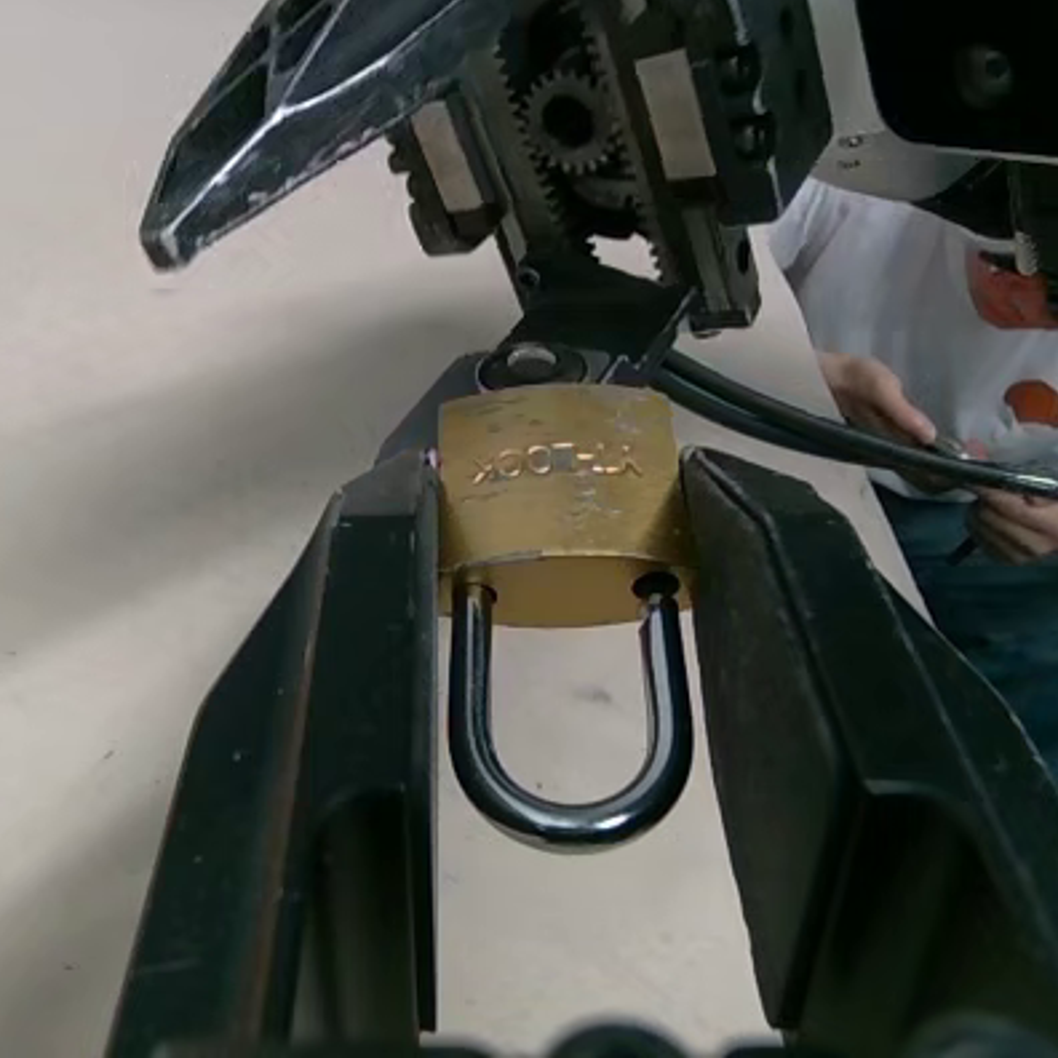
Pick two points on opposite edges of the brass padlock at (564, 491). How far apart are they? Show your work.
True size ≈ 2.3 cm
Endpoints: (562, 385), (567, 625)
Apparent size = √((567 − 562)² + (625 − 385)²) = 240 px
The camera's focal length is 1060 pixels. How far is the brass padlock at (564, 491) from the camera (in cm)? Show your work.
Depth = focal length × true size ÷ apparent size = 1060 × 2.3 ÷ 240 = 10.2 cm
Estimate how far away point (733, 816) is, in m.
0.080
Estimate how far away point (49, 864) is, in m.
0.155
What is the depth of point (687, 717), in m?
0.087
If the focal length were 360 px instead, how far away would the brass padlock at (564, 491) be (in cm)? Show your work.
Depth = focal length × true size ÷ apparent size = 360 × 2.3 ÷ 240 = 3.4 cm
